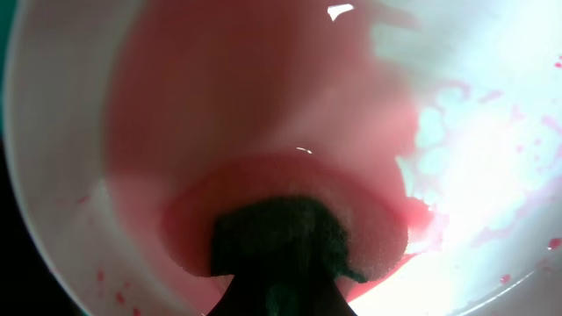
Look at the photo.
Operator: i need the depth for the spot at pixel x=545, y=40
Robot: The depth is 0.072 metres.
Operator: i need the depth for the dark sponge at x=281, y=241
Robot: The depth is 0.080 metres.
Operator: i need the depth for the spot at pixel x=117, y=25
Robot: The depth is 0.065 metres.
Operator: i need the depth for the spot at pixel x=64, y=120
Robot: The depth is 0.073 metres.
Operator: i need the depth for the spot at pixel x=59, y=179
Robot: The depth is 0.079 metres.
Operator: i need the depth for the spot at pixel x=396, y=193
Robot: The depth is 0.091 metres.
